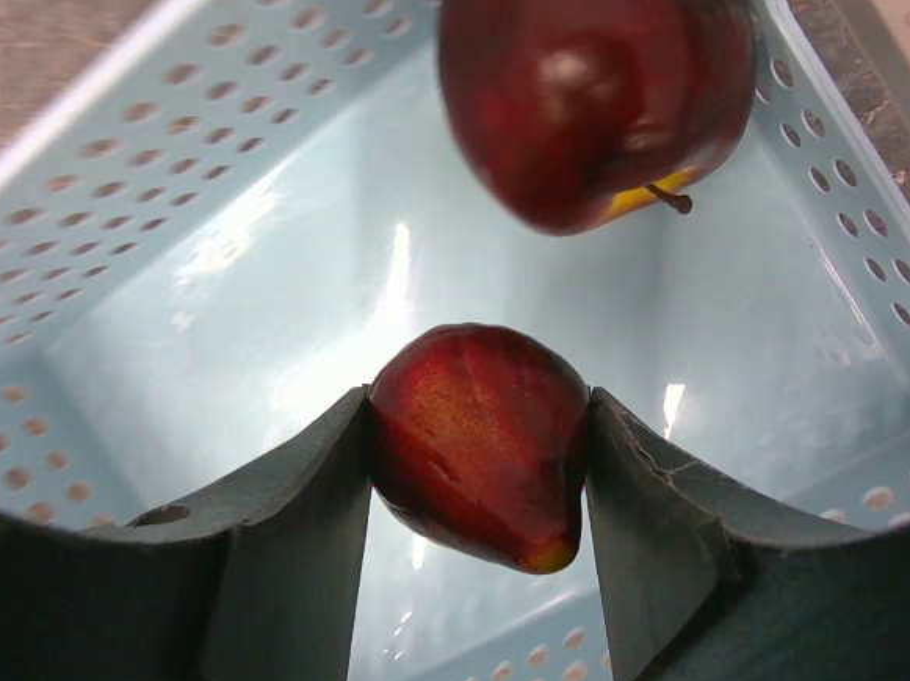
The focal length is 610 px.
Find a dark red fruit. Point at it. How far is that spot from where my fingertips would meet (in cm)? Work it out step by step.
Where the fingertips would meet: at (479, 395), depth ≈ 14.9 cm
Dark red fruit: at (480, 450), depth ≈ 11.1 cm
Forward = object depth − fingertip depth = 11.1 − 14.9 = -3.8 cm
Right of the fingertips ≈ 0.1 cm
Down from the fingertips ≈ 0.6 cm
Total distance = √(forward² + right² + down²) = √((-3.8)² + 0.1² + 0.6²) = 3.8 cm
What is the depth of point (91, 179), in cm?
16.0
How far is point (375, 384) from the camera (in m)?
0.132
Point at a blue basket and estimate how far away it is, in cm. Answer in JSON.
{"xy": [144, 154], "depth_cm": 16.4}
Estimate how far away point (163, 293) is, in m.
0.230
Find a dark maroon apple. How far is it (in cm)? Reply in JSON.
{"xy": [597, 80], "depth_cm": 12.7}
